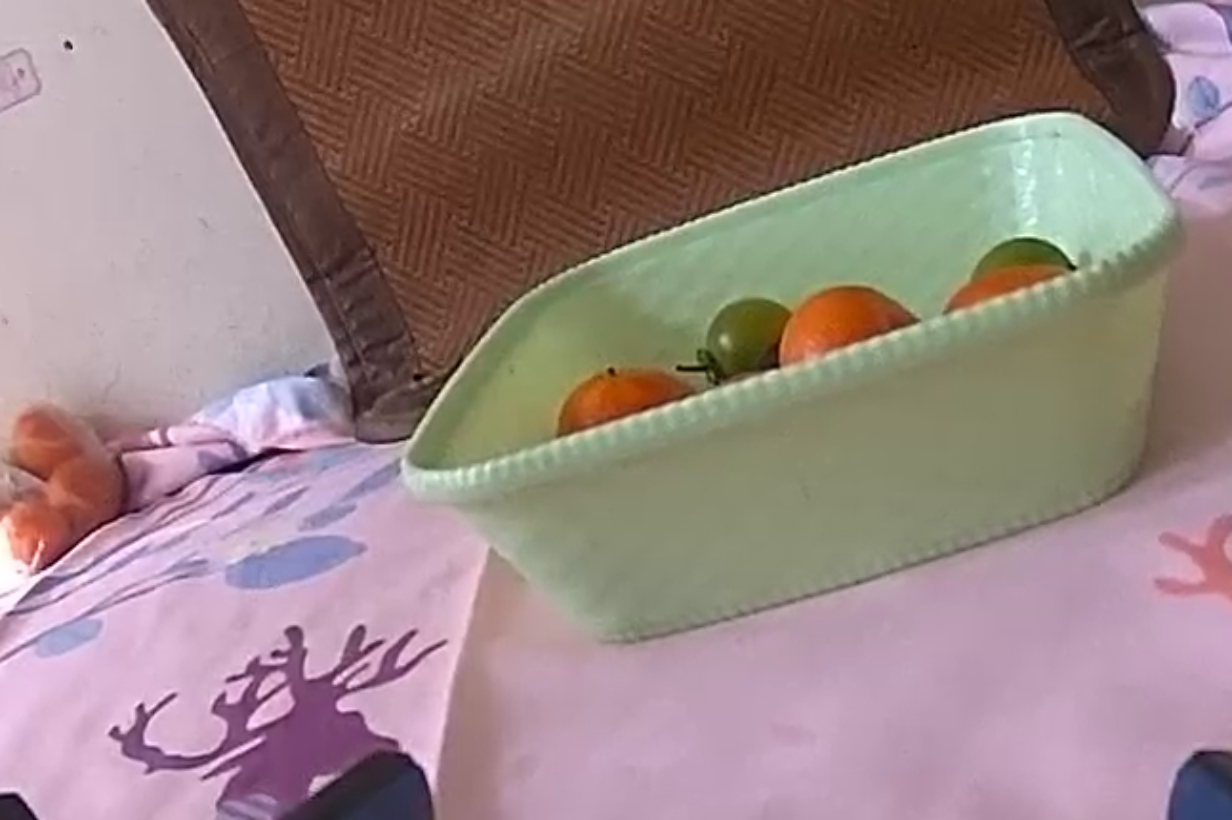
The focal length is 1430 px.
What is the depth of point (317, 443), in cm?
59.1
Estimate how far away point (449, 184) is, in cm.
59.7
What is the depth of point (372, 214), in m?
0.60
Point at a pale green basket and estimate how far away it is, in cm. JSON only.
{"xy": [946, 431], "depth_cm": 26.4}
